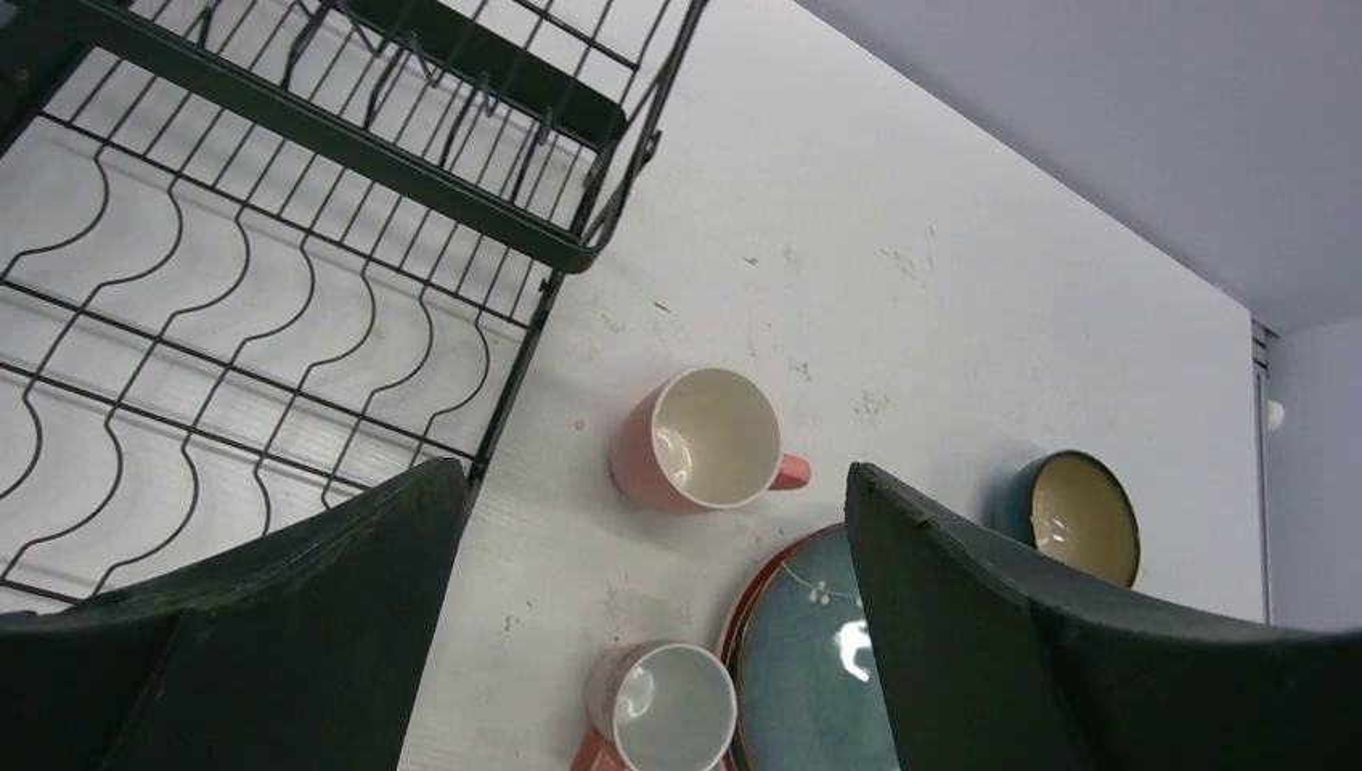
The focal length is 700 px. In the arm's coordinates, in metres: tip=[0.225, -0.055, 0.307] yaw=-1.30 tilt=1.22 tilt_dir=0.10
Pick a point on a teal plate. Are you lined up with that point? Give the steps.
Teal plate: at (810, 699)
Spot straight below the gripper: (459, 554)
Gap right in the picture ≈ 0.219 m
Gap up in the picture ≈ -0.085 m
Picture right, in the arm's axes = (cos(yaw), sin(yaw)) = (cos(-1.30), sin(-1.30)) = (0.267, -0.964)
Picture up, in the arm's axes = (-sin(yaw), cos(yaw)) = (0.964, 0.267)
Move = gap right · picture right + gap up · picture up = 0.219 · (0.267, -0.964) + (-0.085) · (0.964, 0.267) = (-0.023, -0.234) m
Target = tip + move = (0.225, -0.055) + (-0.023, -0.234) = (0.202, -0.289) m
Distance to move = √((-0.023)² + (-0.234)²) = 0.235 m
Lined up (within 0.02 m)? 0.235 ≥ 0.02, so no
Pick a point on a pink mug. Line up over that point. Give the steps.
Pink mug: at (697, 458)
Spot straight below the gripper: (459, 554)
Gap right in the picture ≈ 0.150 m
Gap up in the picture ≈ 0.068 m
Picture right, in the arm's axes = (cos(yaw), sin(yaw)) = (cos(-1.30), sin(-1.30)) = (0.267, -0.964)
Picture up, in the arm's axes = (-sin(yaw), cos(yaw)) = (0.964, 0.267)
Move = gap right · picture right + gap up · picture up = 0.150 · (0.267, -0.964) + 0.068 · (0.964, 0.267) = (0.106, -0.126) m
Target = tip + move = (0.225, -0.055) + (0.106, -0.126) = (0.331, -0.181) m
Distance to move = √(0.106² + (-0.126)²) = 0.165 m
Lined up already (within 0.02 m)? 0.165 ≥ 0.02, so no
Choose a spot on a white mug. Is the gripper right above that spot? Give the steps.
White mug: at (659, 683)
Spot straight below the gripper: (459, 554)
Gap right in the picture ≈ 0.124 m
Gap up in the picture ≈ -0.074 m
Picture right, in the arm's axes = (cos(yaw), sin(yaw)) = (cos(-1.30), sin(-1.30)) = (0.267, -0.964)
Picture up, in the arm's axes = (-sin(yaw), cos(yaw)) = (0.964, 0.267)
Move = gap right · picture right + gap up · picture up = 0.124 · (0.267, -0.964) + (-0.074) · (0.964, 0.267) = (-0.038, -0.139) m
Target = tip + move = (0.225, -0.055) + (-0.038, -0.139) = (0.187, -0.194) m
Distance to move = √((-0.038)² + (-0.139)²) = 0.144 m
Lined up (within 0.02 m)? 0.144 ≥ 0.02, so no
